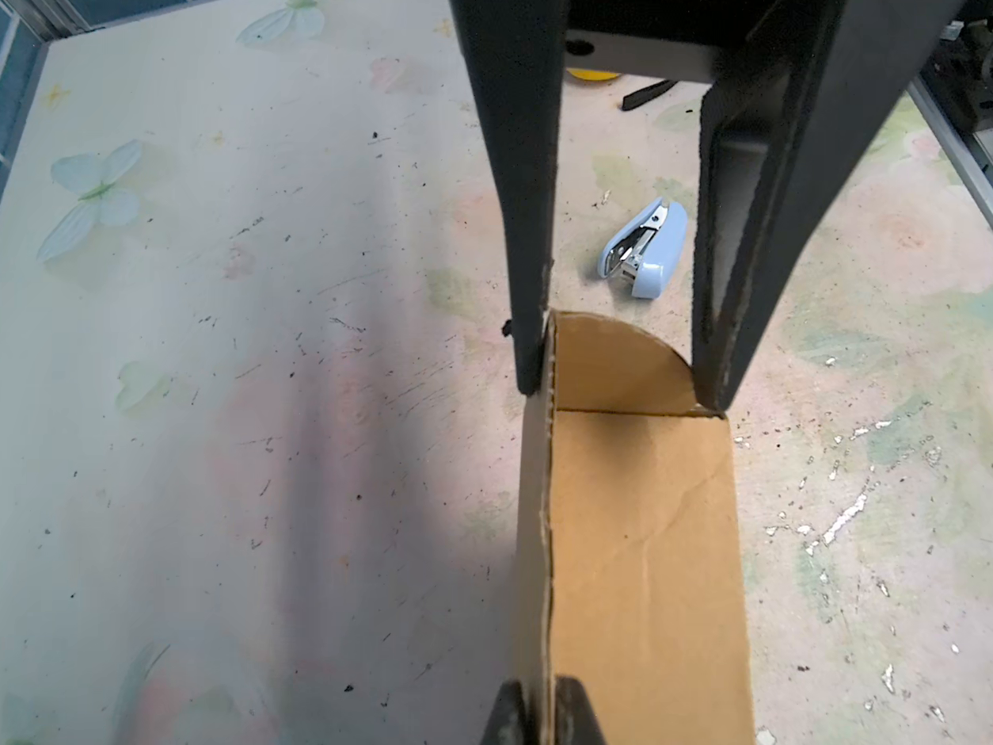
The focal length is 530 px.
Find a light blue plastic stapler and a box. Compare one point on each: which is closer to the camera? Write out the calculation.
Light blue plastic stapler: pixel (641, 254), depth ≈ 31.6 cm
Box: pixel (630, 578), depth ≈ 12.3 cm
Compare the depths: 12.3 < 31.6
Closer to the camera: box
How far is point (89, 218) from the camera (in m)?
0.42
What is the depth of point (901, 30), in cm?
7.2
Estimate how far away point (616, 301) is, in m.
0.34
